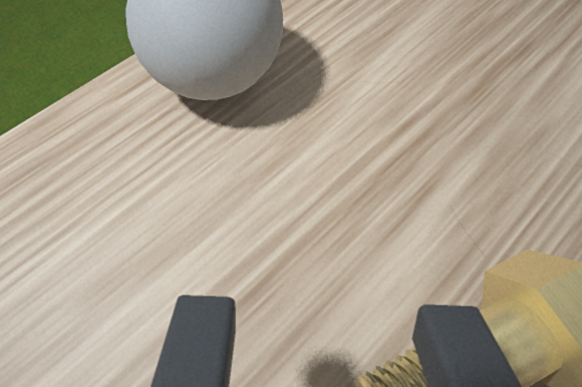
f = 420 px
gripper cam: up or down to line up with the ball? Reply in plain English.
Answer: Move up in the image.
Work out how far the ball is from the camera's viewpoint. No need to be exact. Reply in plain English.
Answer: Roughly 0.13 m from the viewpoint.
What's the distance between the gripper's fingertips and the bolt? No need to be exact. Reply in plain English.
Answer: It measures 0.06 m.
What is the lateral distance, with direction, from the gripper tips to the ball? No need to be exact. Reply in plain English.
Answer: 0.03 m to the left, roughly.
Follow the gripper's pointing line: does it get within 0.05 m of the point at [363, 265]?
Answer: yes
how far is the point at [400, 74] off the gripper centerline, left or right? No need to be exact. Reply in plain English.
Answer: Roughly 0.04 m to the right.
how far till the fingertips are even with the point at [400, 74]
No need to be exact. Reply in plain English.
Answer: Close to 0.12 m.
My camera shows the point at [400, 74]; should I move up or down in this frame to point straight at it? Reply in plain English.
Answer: Move up in the image.
